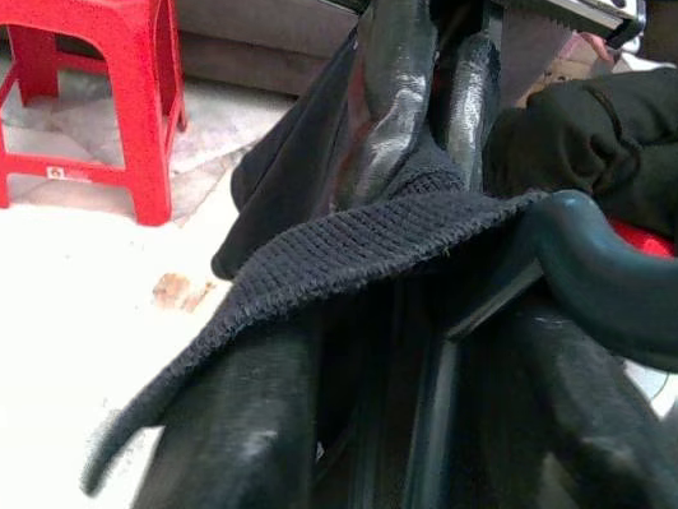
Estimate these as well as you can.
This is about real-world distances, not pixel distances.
How far is the spot at pixel (305, 315) away from the spot at pixel (479, 276)? Use a full sentence.
Answer: The distance from the spot at pixel (305, 315) to the spot at pixel (479, 276) is 2.4 cm.
Is the spot at pixel (305, 315) set back farther from the camera than the spot at pixel (149, 29)?
Answer: no
If you measured straight from the spot at pixel (492, 51) to the spot at pixel (145, 203) with a ruler, what would you get? Use a full sentence.
Answer: The direct distance between the spot at pixel (492, 51) and the spot at pixel (145, 203) works out to 96.6 cm.
Let me know whether the spot at pixel (227, 160) is farther from the camera than 65 cm.
Answer: yes
How far back from the lens is the spot at pixel (201, 165)? Use a full sentence.
Answer: The spot at pixel (201, 165) lies at roughly 119.0 cm from the camera.
Compute the depth of the spot at pixel (479, 276) in camera coordinates. Use a full sentence.
Answer: Judging by eye, the spot at pixel (479, 276) is 7.0 cm from the camera.
How far apart, point to point, are the spot at pixel (201, 165) and the spot at pixel (149, 29)? Use a full sentence.
Answer: Measured in 3D, the distance from the spot at pixel (201, 165) to the spot at pixel (149, 29) is 43.2 cm.
The spot at pixel (492, 51) and the spot at pixel (145, 203): which one is nearer to the camera? Use a full sentence.
Answer: When the spot at pixel (492, 51) and the spot at pixel (145, 203) are compared by distance to the camera, the closer is the spot at pixel (492, 51).
